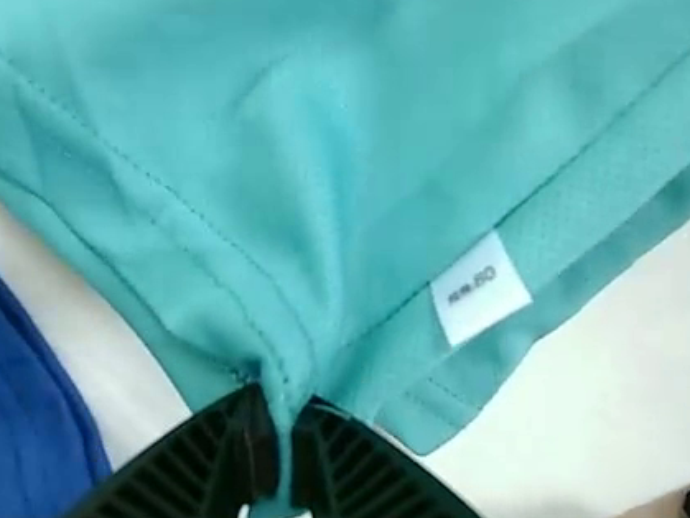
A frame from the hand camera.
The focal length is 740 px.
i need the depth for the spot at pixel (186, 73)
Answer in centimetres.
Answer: ~16.2 cm
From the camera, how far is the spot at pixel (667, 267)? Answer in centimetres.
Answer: ~19.6 cm
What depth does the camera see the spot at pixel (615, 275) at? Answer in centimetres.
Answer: ~18.6 cm
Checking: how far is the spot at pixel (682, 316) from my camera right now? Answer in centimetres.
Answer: ~20.3 cm
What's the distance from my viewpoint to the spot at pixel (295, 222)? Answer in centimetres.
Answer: ~16.5 cm
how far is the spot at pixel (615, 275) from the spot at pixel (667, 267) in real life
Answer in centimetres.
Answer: ~2.0 cm
